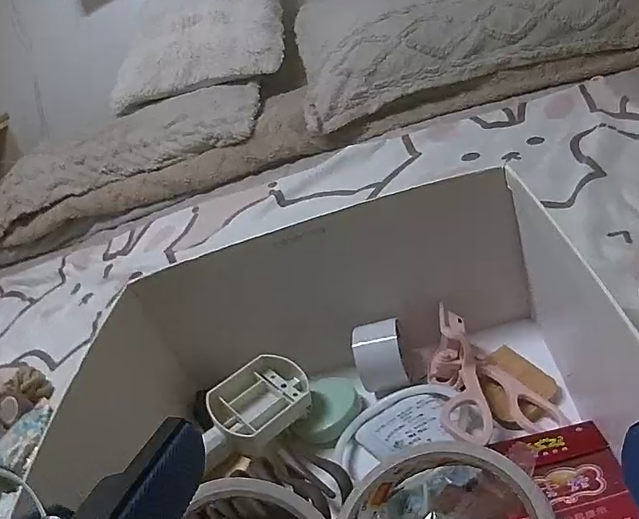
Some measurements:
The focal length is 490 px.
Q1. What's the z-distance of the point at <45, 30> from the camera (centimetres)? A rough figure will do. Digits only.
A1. 115

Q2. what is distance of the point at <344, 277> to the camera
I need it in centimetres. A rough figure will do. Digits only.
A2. 30

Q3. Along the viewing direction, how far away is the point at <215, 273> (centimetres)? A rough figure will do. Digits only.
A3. 31

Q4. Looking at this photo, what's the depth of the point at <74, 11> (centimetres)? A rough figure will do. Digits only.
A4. 112

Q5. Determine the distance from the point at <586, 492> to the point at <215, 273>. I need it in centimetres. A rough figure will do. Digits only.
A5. 24

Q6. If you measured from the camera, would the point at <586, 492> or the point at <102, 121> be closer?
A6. point at <586, 492>

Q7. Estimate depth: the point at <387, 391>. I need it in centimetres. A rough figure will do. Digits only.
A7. 29

